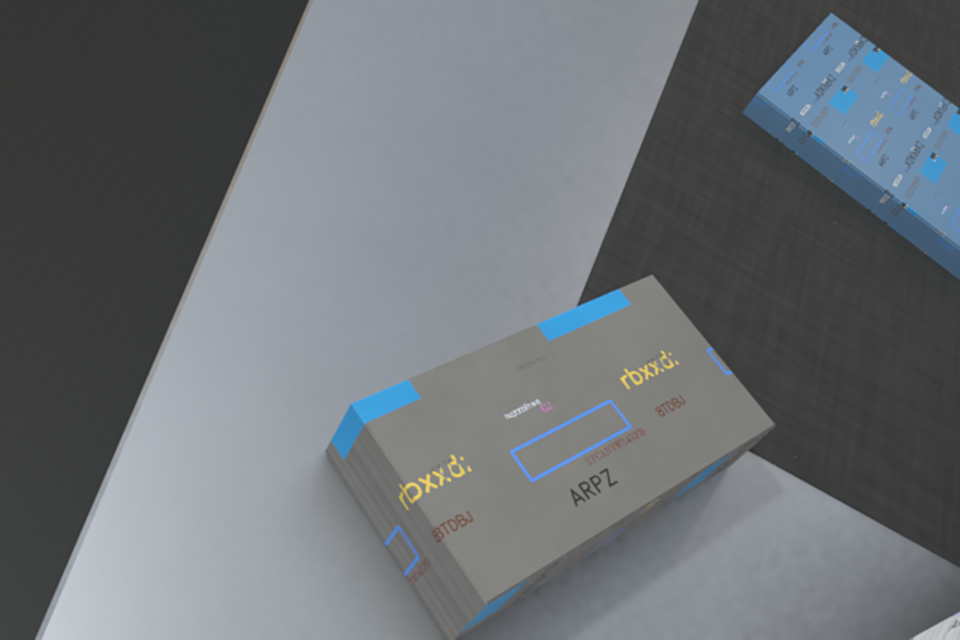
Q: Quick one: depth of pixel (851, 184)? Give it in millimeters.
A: 659
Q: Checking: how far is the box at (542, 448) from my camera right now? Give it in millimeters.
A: 418
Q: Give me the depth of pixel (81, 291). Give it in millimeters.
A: 1354
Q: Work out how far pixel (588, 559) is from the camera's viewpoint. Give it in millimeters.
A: 442
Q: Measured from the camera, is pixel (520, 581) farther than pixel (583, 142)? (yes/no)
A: No
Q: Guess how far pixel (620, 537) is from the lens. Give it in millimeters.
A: 454
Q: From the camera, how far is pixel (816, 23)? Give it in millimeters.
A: 773
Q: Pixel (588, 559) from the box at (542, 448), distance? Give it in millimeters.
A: 57
